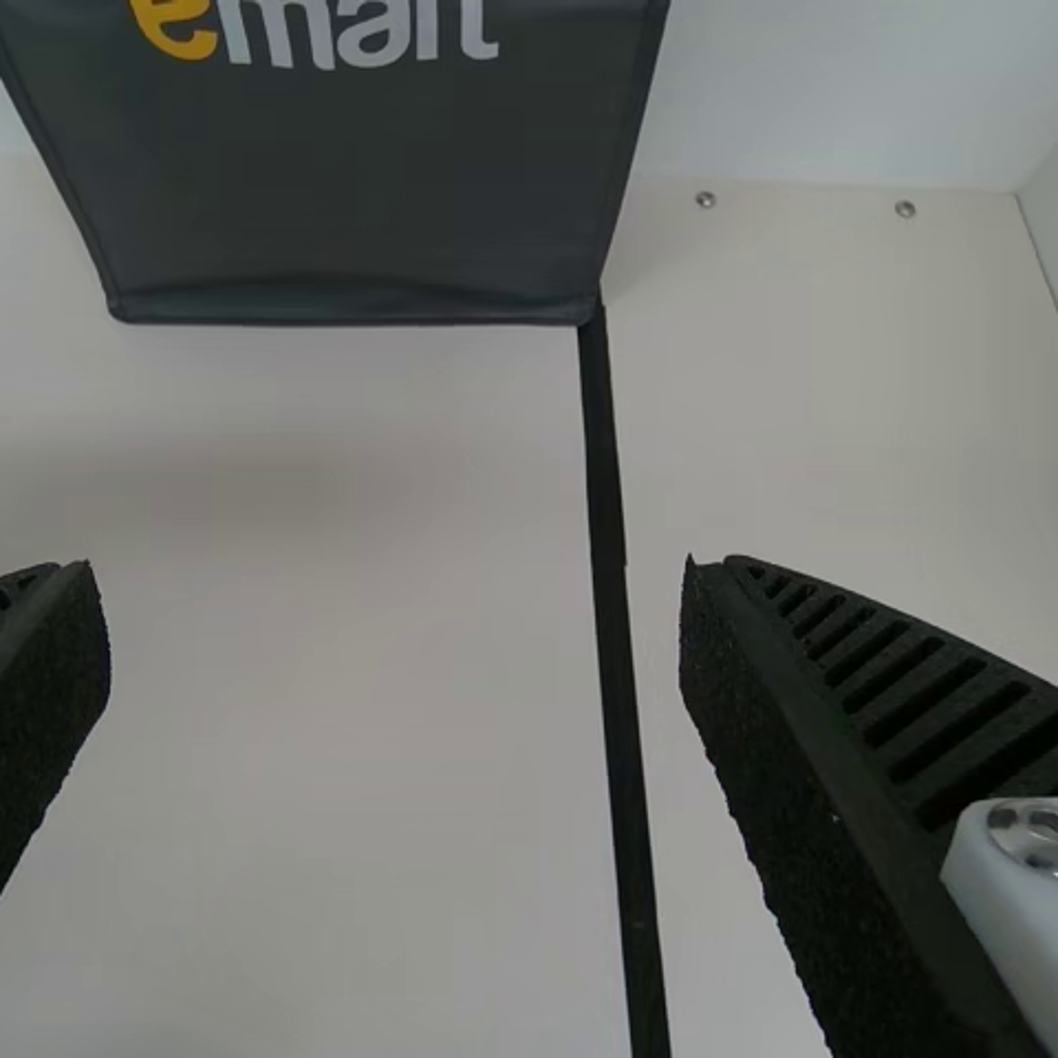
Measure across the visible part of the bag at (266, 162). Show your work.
Real span ≈ 28.9 cm
Opposite edges: (47, 162), (629, 162)
Span in the image = 629 − 47 = 582 px
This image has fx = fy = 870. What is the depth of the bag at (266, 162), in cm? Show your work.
Depth = focal length × real span ÷ span in the image = 870 × 28.9 ÷ 582 = 43.2 cm
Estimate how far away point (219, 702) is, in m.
0.429
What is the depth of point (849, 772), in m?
0.075
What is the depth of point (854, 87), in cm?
53.6
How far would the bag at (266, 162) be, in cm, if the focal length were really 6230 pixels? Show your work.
Depth = focal length × real span ÷ span in the image = 6230 × 28.9 ÷ 582 = 309.4 cm
